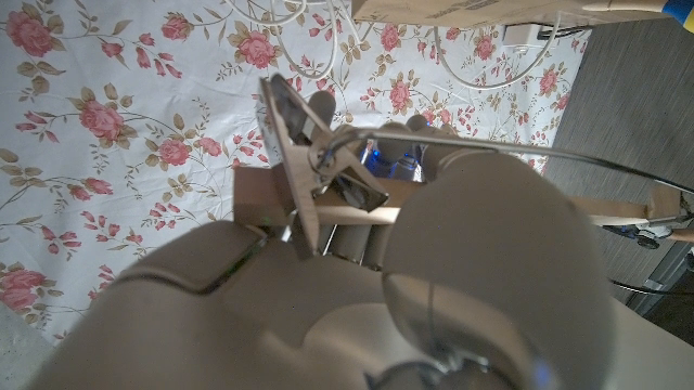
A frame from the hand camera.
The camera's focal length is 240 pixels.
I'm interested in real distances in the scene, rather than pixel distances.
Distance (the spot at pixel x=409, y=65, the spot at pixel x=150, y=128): 56.1 cm
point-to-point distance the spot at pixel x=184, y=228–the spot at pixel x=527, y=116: 109.3 cm
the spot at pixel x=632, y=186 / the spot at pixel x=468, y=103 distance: 153.2 cm
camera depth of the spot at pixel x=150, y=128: 44.5 cm
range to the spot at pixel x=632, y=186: 143.7 cm
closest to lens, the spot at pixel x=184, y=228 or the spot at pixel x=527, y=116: the spot at pixel x=184, y=228
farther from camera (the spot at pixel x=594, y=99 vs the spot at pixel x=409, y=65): the spot at pixel x=594, y=99
